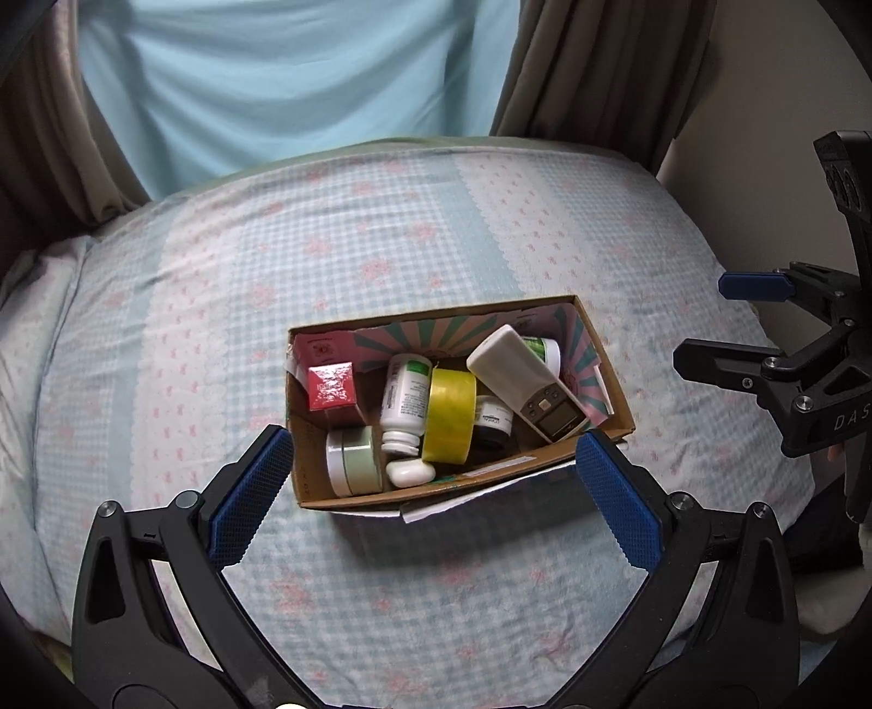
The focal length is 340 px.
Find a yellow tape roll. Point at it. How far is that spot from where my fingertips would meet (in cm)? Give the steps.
Where the fingertips would meet: pixel (436, 421), depth ≈ 13.1 cm
Yellow tape roll: pixel (452, 390), depth ≈ 29.9 cm
Forward = object depth - fingertip depth = 29.9 - 13.1 = 16.8 cm
Right of the fingertips ≈ 1.4 cm
Down from the fingertips ≈ 1.6 cm
Total distance = √(forward² + right² + down²) = √(16.8² + 1.4² + 1.6²) = 16.9 cm
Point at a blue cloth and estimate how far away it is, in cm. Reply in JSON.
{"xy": [204, 89], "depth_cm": 54.8}
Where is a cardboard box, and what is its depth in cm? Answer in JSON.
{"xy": [322, 343], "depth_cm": 33.5}
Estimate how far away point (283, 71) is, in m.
0.604
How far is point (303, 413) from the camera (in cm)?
29.9
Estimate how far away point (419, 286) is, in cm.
46.9
